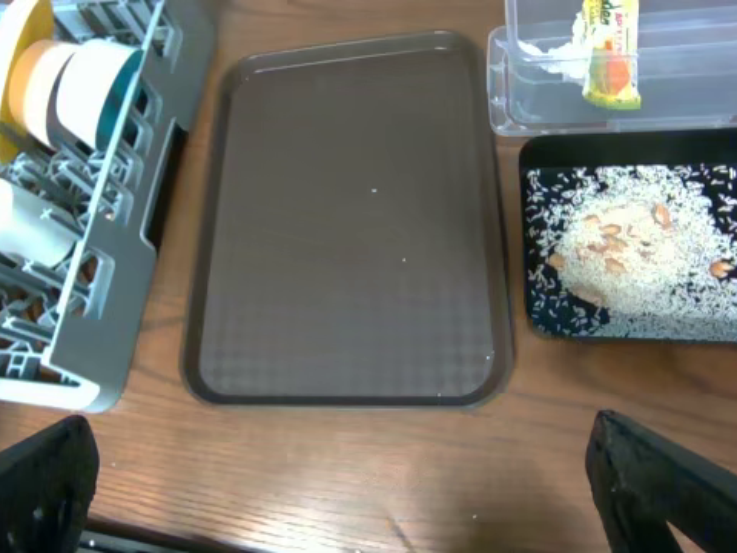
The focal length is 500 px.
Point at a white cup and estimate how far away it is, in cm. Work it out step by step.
Pixel: (3, 214)
Edges: (2, 252), (32, 193)
Size in pixels = √((32 − 2)² + (252 − 193)²) = 66 px
Physical size ≈ 6.5 cm
Depth = focal length × physical size / size in pixels = 500 × 6.5 / 66 = 49.2 cm
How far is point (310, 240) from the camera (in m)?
0.503
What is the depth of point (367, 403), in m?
0.435
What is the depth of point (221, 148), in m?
0.567
